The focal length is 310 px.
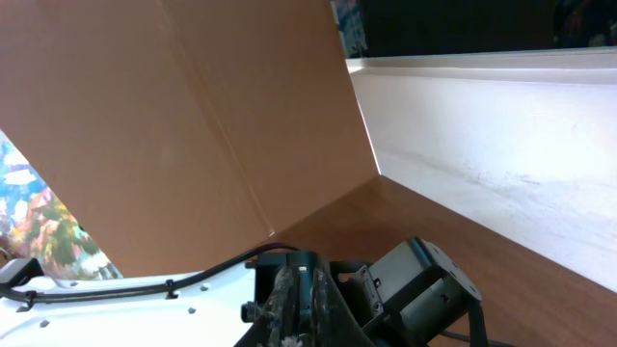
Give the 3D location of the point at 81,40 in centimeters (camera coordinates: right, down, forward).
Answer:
(-47.4, -27.9, 65.4)

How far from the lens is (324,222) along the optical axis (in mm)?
959

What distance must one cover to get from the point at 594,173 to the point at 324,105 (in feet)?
2.063

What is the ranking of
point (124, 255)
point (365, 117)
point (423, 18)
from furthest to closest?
point (365, 117), point (124, 255), point (423, 18)

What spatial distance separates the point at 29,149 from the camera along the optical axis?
26.49 inches

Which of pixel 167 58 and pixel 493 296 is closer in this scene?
pixel 493 296

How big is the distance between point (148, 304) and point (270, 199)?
0.731 m

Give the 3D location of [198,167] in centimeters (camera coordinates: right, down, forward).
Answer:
(-28.7, -1.3, 83.3)

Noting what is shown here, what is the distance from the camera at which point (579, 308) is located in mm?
514

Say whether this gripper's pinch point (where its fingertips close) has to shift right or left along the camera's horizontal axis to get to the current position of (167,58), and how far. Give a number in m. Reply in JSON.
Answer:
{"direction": "left", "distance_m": 0.324}

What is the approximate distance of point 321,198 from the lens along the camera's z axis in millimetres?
1018

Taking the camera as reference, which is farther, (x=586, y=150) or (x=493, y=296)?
(x=493, y=296)

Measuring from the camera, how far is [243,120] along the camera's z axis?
0.843 metres

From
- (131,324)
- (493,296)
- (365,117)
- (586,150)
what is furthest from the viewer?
(365,117)

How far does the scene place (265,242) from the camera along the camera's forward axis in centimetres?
98.0

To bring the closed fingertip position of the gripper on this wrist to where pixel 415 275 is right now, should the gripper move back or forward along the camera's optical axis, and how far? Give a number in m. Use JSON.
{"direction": "forward", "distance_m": 0.124}

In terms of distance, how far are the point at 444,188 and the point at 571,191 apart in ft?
1.005

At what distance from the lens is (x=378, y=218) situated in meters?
0.887

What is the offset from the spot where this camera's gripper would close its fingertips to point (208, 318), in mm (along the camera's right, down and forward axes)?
(-64, 62, 112)

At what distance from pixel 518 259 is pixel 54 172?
3.347ft

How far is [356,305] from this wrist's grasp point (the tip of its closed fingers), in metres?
0.170

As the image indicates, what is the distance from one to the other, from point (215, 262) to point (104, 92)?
54.6 centimetres

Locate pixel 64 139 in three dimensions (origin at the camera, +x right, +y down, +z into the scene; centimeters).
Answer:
(-54.1, -7.4, 69.3)

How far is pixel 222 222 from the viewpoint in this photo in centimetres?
90.9

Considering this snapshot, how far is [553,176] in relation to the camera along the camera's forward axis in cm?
52.2

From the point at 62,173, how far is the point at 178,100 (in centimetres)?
31.1

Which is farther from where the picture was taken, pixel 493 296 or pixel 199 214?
pixel 199 214
